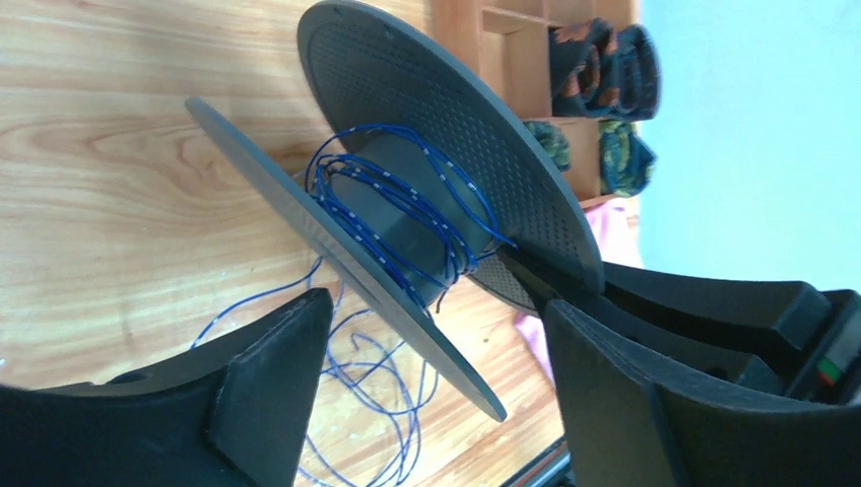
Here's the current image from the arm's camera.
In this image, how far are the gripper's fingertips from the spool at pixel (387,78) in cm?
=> Approx. 8.8 cm.
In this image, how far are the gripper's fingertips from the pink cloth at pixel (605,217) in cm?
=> Approx. 41.7 cm.
